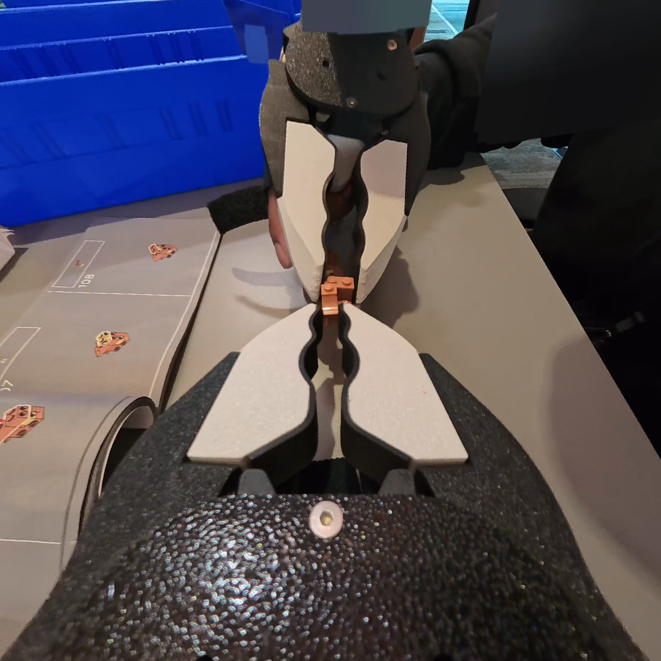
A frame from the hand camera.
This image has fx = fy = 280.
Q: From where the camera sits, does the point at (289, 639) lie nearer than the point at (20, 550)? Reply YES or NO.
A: YES
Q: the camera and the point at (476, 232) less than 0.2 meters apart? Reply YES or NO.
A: NO
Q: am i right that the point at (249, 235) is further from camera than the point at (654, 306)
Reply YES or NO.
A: YES
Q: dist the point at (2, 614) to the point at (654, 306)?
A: 0.389 meters
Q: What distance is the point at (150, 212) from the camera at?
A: 0.277 meters
